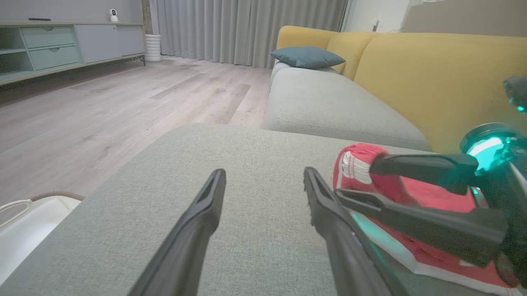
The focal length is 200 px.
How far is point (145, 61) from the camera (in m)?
2.646
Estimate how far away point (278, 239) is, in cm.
22.8
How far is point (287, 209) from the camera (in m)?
0.264
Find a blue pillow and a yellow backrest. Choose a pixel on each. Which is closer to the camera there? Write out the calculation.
Blue pillow: pixel (310, 56), depth ≈ 159.2 cm
Yellow backrest: pixel (436, 74), depth ≈ 72.2 cm
Compare the depths: 72.2 < 159.2
Closer to the camera: yellow backrest
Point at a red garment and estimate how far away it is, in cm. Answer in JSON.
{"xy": [427, 198], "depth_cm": 25.6}
